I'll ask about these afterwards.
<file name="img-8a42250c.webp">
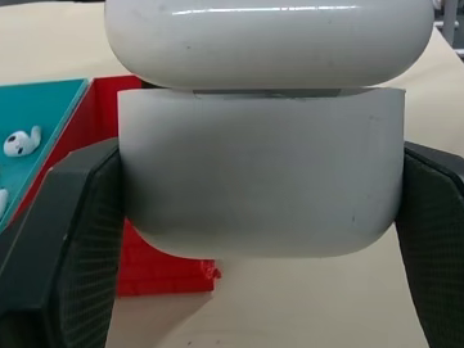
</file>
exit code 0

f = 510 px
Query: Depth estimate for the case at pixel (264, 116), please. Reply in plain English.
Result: Approximately 8.3cm.
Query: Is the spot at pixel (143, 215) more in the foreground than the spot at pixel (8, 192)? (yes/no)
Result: Yes.
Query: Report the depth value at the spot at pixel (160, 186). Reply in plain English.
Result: Depth: 8.9cm.
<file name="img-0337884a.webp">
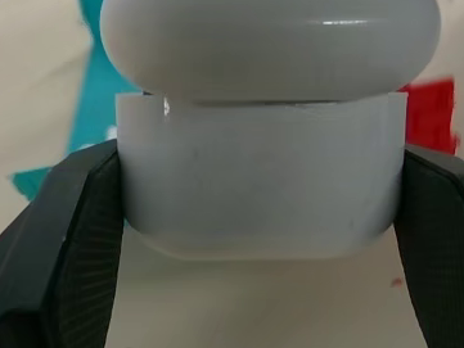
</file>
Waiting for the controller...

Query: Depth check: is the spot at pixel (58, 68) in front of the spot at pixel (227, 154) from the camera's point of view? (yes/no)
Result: No.
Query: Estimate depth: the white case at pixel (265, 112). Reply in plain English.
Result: Around 8.1cm.
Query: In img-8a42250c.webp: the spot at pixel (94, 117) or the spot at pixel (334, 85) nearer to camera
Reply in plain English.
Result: Should be the spot at pixel (334, 85).
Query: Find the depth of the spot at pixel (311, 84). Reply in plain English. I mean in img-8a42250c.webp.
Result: 8.3cm.
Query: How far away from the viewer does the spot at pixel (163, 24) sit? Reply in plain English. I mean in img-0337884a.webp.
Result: That's 7.3cm.
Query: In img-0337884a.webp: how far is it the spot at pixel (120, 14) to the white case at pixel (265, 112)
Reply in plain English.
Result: Just about 2.7cm.
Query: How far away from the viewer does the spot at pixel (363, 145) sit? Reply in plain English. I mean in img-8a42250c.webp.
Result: The spot at pixel (363, 145) sits about 8.4cm away.
